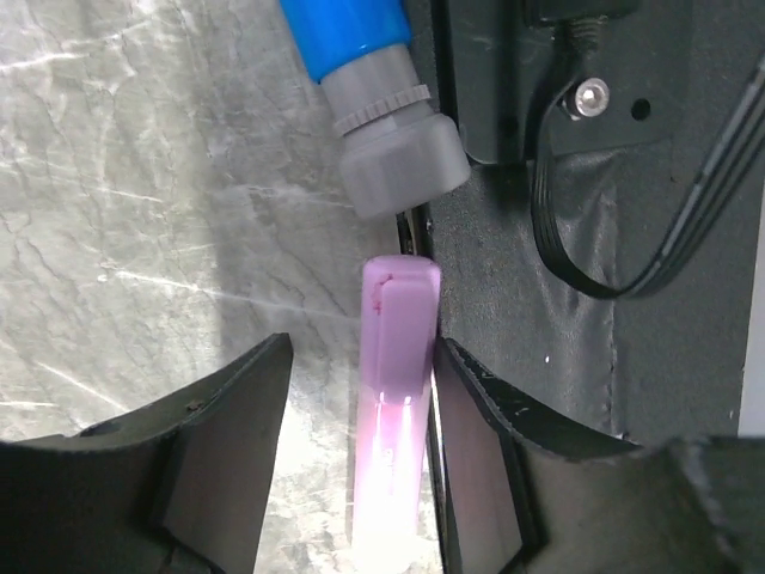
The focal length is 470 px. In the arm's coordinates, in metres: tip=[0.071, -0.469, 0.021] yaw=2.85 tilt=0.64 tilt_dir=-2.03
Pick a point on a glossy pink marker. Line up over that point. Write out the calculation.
Glossy pink marker: pixel (395, 413)
Spot straight below the gripper: (362, 345)
Offset right in the image ≈ 0.010 m
Offset up in the image ≈ -0.019 m
Image right, in the arm's axes = (cos(yaw), sin(yaw)) = (cos(2.85), sin(2.85)) = (-0.958, 0.287)
Image up, in the arm's axes = (-sin(yaw), cos(yaw)) = (-0.287, -0.958)
Move = offset right × image right + offset up × image up = 0.010 × (-0.958, 0.287) + (-0.019) × (-0.287, -0.958) = (-0.004, 0.021) m
New position = tip + move = (0.071, -0.469) + (-0.004, 0.021) = (0.067, -0.448) m
Distance to move = √((-0.004)² + 0.021²) = 0.021 m
Lined up before the move (within 0.02 m)? 0.021 ≥ 0.02, so no
